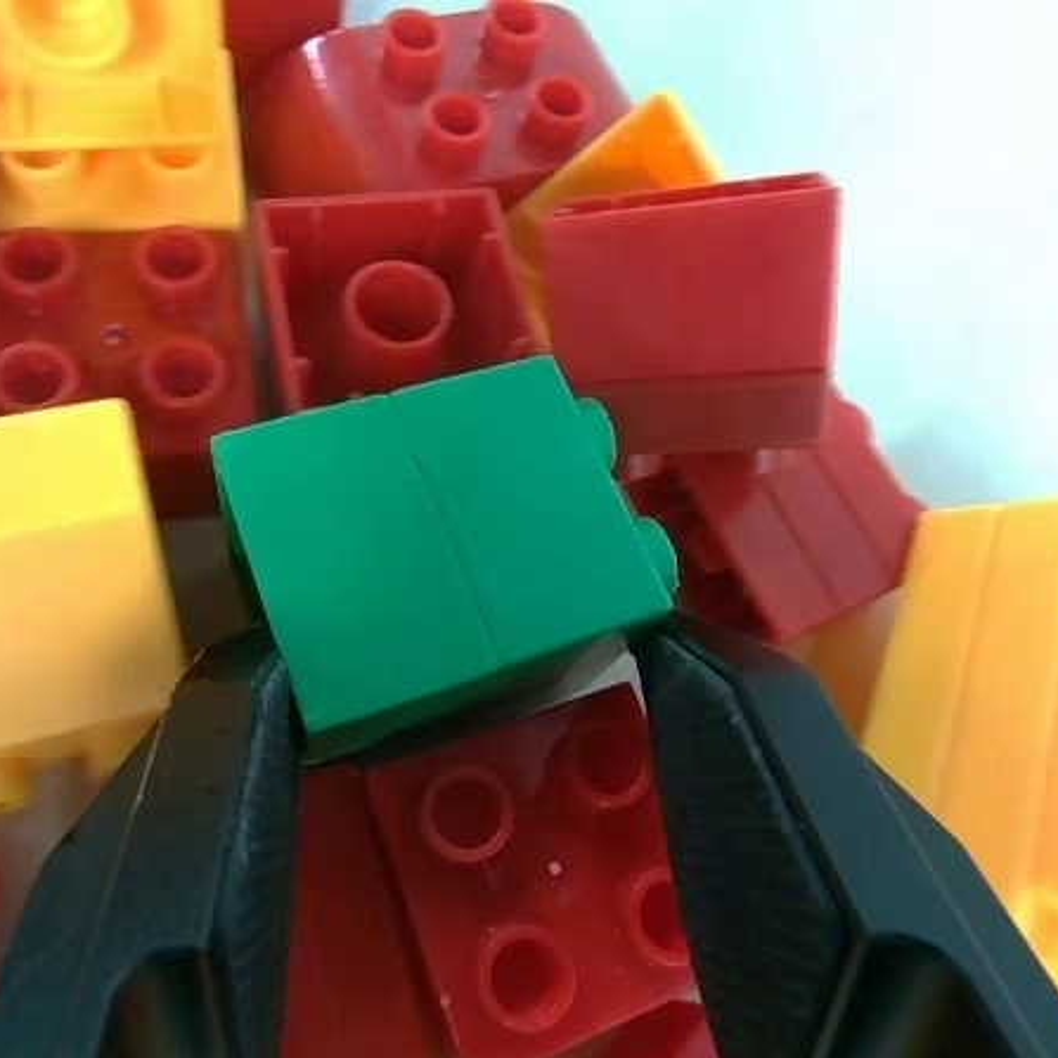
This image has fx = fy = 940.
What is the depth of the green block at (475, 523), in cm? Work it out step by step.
Real size ≈ 3.6 cm
Opposite edges: (261, 603), (611, 473)
Size in the image = sqrt((611 - 261)^2 + (603 - 473)^2) = 373 px
Depth = focal length * real size / size in the image = 940 * 3.6 / 373 = 9.1 cm
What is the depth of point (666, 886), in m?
0.094
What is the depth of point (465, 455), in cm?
9.1
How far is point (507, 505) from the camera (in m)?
0.089
